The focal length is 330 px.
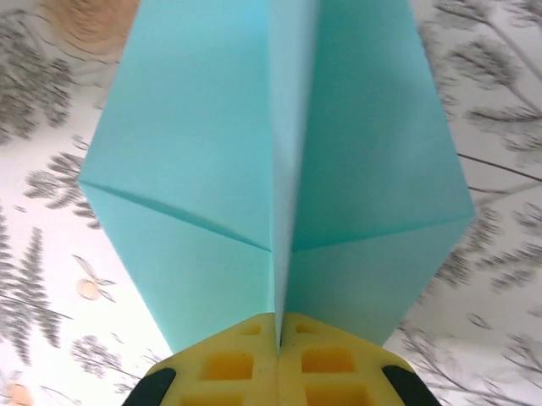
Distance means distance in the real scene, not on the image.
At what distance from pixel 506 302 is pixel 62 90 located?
0.15m

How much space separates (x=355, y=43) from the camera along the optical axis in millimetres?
82

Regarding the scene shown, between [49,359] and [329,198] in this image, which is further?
[49,359]

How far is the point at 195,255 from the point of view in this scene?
0.287 ft

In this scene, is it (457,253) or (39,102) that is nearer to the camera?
(457,253)

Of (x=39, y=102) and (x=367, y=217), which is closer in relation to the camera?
(x=367, y=217)

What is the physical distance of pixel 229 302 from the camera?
9.3 cm

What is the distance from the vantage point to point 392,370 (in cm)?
6.1

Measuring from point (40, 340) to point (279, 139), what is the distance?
0.13 metres

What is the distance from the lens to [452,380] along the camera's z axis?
0.324 ft

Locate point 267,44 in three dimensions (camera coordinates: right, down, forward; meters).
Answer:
(-0.002, -0.040, 0.083)

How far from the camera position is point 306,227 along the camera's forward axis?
0.281ft

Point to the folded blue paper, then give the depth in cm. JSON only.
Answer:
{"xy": [339, 127], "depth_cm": 8.3}

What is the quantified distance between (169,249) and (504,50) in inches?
3.91

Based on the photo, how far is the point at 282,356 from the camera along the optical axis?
6.6 centimetres

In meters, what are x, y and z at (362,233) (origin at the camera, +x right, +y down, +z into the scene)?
(0.023, 0.008, 0.086)

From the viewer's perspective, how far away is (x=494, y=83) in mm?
84

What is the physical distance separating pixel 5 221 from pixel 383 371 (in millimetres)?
145
